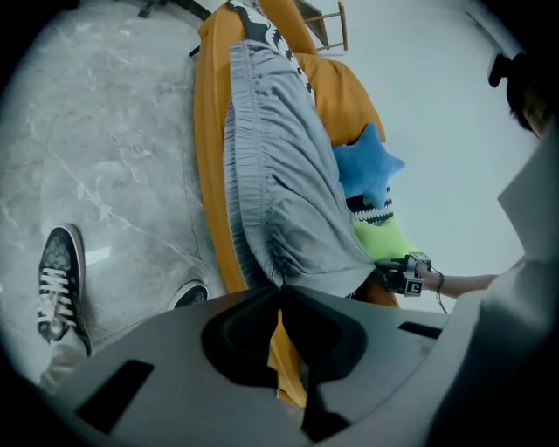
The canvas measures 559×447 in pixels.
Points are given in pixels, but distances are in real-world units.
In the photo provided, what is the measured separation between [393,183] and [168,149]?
3.285 ft

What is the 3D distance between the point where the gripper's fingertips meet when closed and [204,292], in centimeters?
36.8

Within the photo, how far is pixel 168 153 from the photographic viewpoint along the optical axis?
323 millimetres

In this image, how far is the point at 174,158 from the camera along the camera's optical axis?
0.34 metres

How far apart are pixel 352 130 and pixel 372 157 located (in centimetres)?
13.5

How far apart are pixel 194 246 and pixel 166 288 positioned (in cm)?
15.1

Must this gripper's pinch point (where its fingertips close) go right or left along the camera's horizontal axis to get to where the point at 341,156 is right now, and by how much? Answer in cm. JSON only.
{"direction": "right", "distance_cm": 24.0}

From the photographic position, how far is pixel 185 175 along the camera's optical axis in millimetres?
376

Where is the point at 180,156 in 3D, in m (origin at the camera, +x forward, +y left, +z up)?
(0.360, 0.329, 0.220)

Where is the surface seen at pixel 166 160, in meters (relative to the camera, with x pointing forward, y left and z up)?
(0.319, 0.349, 0.193)

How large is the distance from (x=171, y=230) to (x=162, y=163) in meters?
0.21

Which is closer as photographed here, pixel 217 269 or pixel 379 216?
pixel 217 269

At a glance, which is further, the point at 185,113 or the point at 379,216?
the point at 379,216

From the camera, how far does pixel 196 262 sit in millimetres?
373

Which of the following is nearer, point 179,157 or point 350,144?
point 179,157

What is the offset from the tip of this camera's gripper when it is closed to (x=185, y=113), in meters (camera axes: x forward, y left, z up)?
(0.256, 0.369, 0.480)

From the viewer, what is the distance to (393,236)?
0.46m

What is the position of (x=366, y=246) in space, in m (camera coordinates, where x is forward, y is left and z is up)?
(0.471, -0.355, -0.100)

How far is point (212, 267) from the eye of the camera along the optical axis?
419mm

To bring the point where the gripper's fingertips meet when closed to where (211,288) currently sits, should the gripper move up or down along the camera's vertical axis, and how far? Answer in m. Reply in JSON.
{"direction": "down", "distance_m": 0.176}

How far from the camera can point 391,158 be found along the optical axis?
414 mm

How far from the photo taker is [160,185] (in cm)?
30.3

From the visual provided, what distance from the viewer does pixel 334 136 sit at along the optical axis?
44.5 cm

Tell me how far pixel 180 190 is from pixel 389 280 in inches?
28.14

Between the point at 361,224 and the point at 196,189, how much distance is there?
67.9 cm
